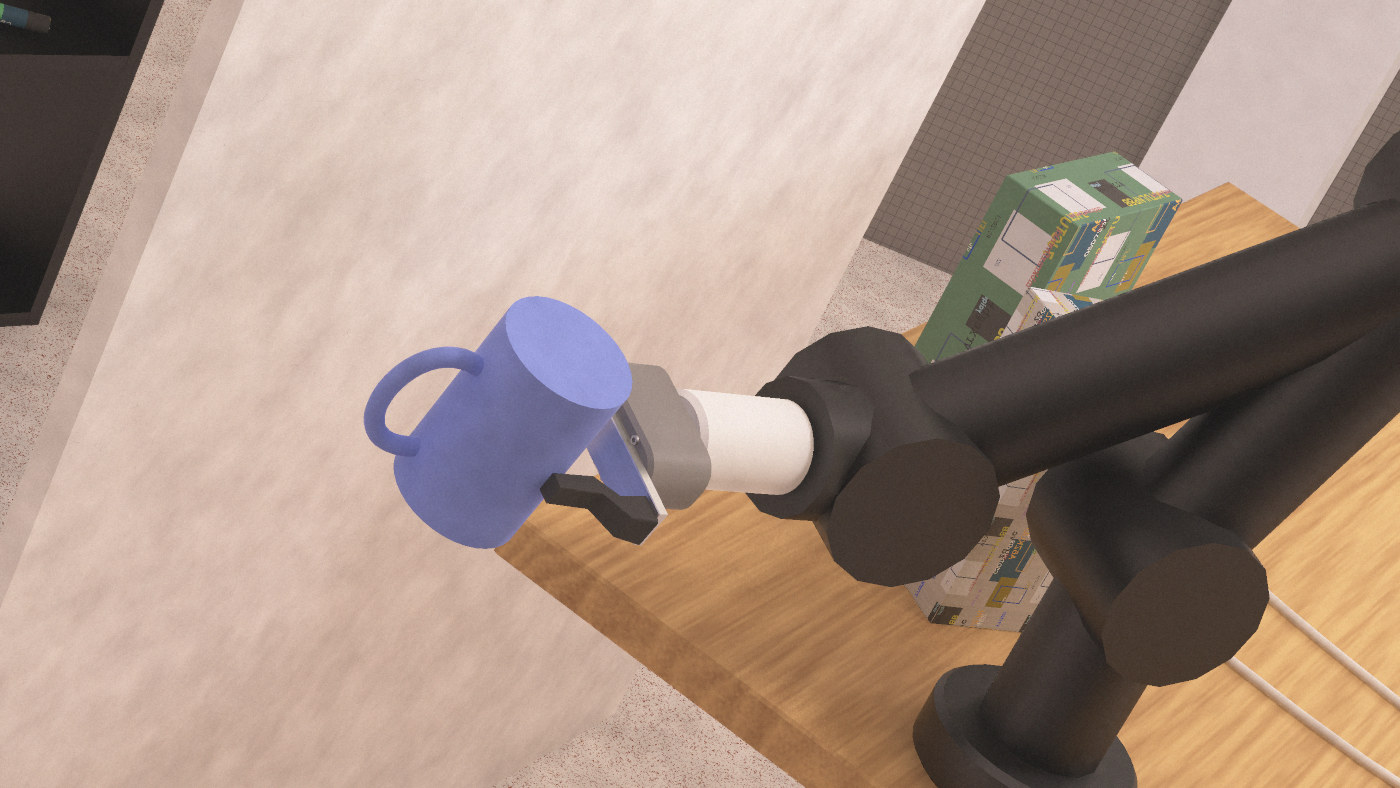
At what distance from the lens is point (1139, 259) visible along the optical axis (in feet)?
6.872

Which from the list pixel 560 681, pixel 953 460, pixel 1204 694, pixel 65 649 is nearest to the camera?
pixel 953 460

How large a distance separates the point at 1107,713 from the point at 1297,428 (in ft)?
0.627

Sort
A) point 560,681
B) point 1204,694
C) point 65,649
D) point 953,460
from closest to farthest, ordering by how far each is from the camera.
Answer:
point 953,460, point 1204,694, point 65,649, point 560,681

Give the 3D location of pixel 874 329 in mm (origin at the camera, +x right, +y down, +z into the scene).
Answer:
(93, -34, 1701)

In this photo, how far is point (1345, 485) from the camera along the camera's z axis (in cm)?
232.4

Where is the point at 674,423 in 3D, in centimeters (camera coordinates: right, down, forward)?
(-1.3, 1.4, 156.3)

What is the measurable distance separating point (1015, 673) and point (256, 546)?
71.6cm

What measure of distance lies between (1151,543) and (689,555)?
304 millimetres

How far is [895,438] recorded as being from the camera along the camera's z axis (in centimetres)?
162.2

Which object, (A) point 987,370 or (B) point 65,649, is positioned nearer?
(A) point 987,370

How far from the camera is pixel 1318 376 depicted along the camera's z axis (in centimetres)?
163.7

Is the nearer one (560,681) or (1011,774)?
(1011,774)

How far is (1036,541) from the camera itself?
172.9 cm

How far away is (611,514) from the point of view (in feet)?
4.965

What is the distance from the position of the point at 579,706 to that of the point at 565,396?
1.682 metres

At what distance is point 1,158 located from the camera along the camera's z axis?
3.385m

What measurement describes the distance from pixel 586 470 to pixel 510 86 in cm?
64.4

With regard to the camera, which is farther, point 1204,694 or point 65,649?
point 65,649

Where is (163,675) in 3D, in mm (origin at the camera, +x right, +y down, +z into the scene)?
(-379, 199, 2249)

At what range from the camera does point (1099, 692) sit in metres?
1.701

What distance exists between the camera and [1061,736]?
67.54 inches

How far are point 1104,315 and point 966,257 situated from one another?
372 mm
